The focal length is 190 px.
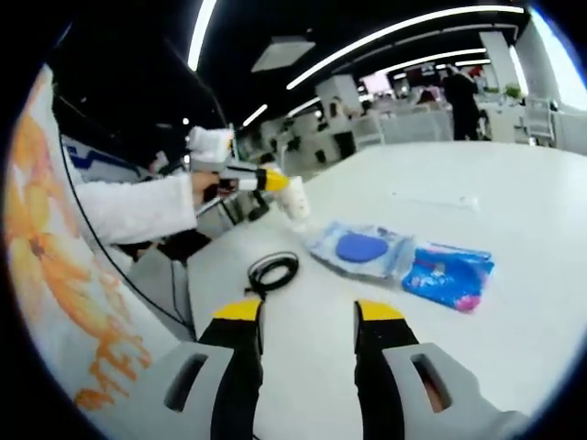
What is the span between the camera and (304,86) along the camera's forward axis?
384.9cm

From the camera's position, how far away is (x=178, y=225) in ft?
0.978

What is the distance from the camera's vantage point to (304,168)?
4545 mm

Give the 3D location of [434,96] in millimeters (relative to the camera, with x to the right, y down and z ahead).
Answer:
(2083, -1898, 2142)

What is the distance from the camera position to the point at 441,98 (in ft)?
6.790

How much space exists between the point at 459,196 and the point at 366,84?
362.2 centimetres

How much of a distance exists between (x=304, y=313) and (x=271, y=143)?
4.882 metres

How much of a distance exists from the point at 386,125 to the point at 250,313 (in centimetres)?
123.8

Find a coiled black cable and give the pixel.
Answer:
(272,271)

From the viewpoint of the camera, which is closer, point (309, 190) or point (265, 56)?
point (309, 190)

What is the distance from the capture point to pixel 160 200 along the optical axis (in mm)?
269

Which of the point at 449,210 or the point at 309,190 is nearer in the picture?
the point at 449,210

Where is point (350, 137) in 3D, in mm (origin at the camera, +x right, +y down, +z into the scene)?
(823, -1358, 3152)

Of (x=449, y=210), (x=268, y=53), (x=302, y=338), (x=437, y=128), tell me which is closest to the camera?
(x=302, y=338)

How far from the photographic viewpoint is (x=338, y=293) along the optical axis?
28.8 cm

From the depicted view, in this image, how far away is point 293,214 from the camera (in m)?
0.401

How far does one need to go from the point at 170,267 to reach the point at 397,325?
0.664 metres

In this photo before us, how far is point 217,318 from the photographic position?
79 mm
